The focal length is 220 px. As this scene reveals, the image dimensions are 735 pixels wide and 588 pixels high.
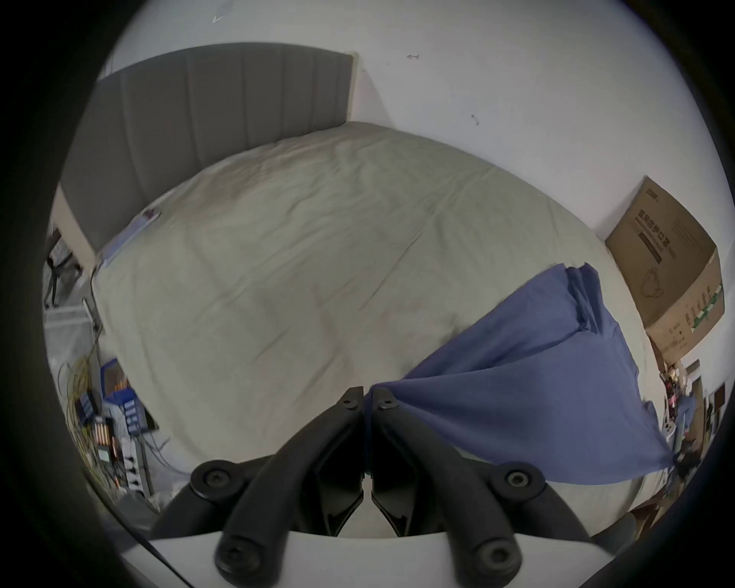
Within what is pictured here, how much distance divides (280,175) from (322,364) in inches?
14.84

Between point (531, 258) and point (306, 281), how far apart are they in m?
0.388

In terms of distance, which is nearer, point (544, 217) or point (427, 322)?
point (427, 322)

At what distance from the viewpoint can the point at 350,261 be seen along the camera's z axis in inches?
9.83

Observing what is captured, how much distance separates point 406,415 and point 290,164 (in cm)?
50.6

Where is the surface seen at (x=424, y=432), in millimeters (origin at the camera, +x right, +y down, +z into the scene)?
(20, 49, 65)

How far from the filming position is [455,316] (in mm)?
225

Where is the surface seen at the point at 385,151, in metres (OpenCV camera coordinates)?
(0.052, -0.420, 0.544)

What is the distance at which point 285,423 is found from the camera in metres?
0.139

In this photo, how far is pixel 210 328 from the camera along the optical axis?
17.2cm

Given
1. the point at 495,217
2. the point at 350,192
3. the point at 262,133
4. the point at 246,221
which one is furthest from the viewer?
the point at 262,133

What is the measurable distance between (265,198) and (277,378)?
29.0 cm

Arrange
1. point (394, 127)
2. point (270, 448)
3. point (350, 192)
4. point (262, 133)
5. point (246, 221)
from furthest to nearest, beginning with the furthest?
1. point (394, 127)
2. point (262, 133)
3. point (350, 192)
4. point (246, 221)
5. point (270, 448)

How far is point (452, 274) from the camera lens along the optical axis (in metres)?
0.262

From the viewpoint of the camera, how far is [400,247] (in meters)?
0.278

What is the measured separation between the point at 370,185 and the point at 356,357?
32.6 cm

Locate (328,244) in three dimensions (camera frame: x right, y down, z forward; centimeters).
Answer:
(-4.9, -6.3, 26.3)

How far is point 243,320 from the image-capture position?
0.605 ft

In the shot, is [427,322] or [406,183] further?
[406,183]

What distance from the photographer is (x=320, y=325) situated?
0.641 ft

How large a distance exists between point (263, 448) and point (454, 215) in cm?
42.2

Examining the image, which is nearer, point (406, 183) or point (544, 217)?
point (406, 183)

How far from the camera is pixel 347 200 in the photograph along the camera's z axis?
33.3 cm
